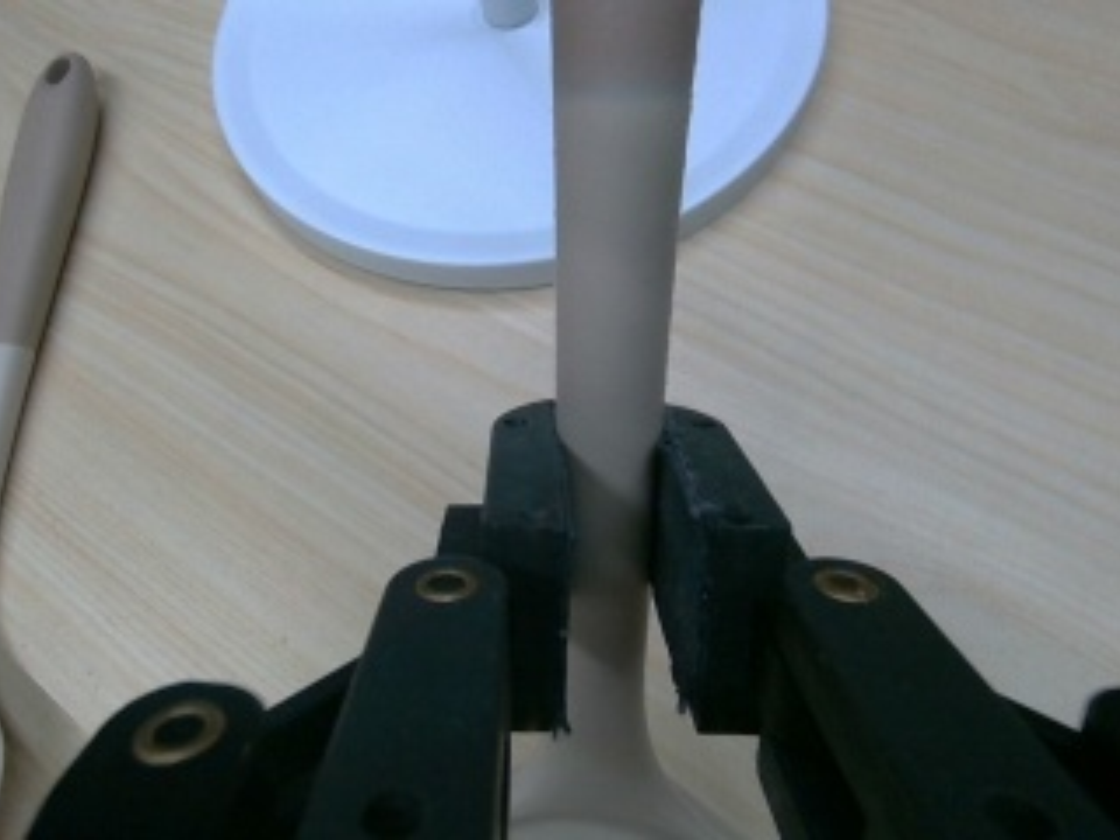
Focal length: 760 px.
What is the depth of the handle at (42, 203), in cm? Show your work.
Actual size: about 2.2 cm
Opposite edges: (6, 194), (74, 211)
Size in the image = sqrt((74 - 6)^2 + (211 - 194)^2) = 70 px
Depth = focal length * actual size / size in the image = 760 * 2.2 / 70 = 23.9 cm
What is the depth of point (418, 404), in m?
0.216
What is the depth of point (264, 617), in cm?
19.8
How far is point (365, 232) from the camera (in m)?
0.228
